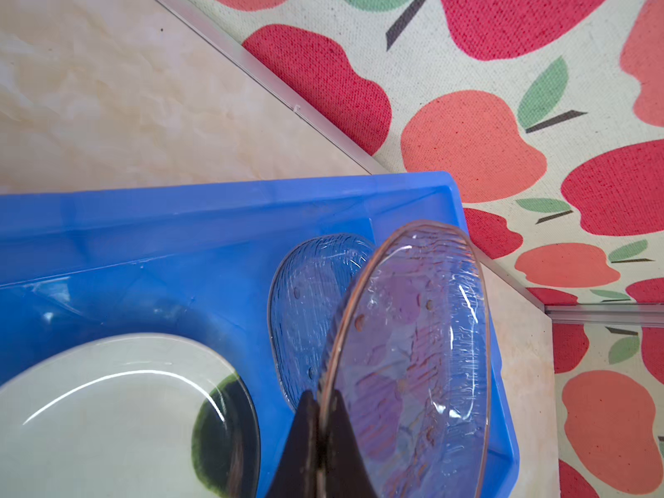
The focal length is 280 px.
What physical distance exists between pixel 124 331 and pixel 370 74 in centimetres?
28.6

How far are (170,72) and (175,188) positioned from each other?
0.509 ft

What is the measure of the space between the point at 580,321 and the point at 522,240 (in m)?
0.325

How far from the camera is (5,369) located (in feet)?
0.432

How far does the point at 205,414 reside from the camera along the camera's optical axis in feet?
0.579

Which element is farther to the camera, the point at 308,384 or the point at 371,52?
the point at 371,52

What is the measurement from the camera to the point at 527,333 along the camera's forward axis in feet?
1.778

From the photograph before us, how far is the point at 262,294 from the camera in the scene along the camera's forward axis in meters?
0.219

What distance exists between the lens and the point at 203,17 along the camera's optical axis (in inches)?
9.42

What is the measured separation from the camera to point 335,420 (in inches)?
3.05

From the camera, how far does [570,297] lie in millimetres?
623

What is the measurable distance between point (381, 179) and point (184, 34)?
0.192 metres

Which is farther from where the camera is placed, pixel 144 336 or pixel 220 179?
pixel 220 179

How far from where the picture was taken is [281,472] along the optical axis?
0.204 ft

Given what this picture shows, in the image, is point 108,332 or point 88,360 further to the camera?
point 108,332

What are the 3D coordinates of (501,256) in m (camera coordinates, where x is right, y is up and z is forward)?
(0.312, -0.012, 0.531)

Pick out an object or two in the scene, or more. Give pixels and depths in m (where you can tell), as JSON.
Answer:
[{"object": "clear ribbed glass plate", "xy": [410, 345]}, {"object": "white dark-blotched round plate", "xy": [100, 414], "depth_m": 0.145}]

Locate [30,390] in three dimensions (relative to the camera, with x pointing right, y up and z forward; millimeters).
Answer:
(-139, -61, 123)
